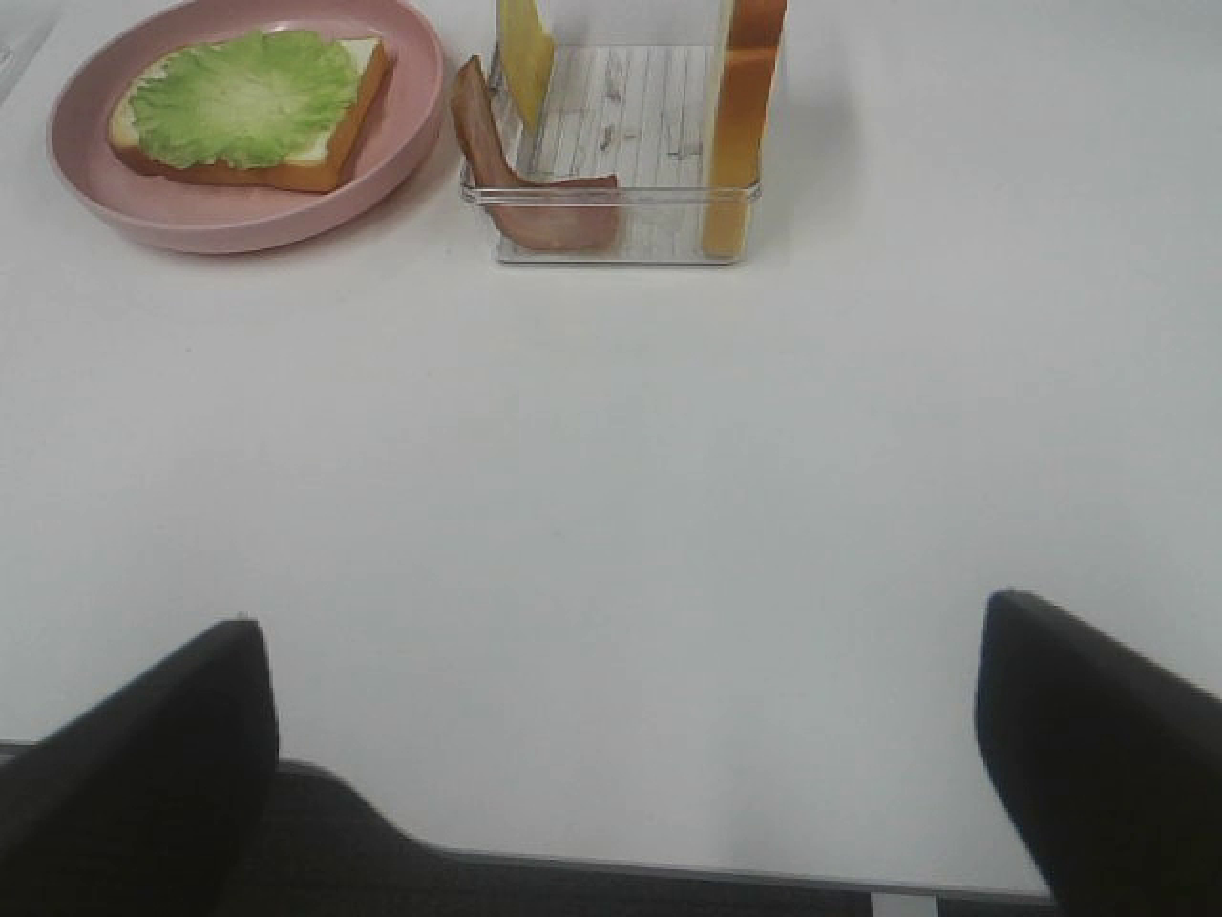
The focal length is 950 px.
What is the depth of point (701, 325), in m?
0.42
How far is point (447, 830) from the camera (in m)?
0.31
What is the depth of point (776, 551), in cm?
35.8
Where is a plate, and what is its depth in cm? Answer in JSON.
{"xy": [159, 211], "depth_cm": 47.8}
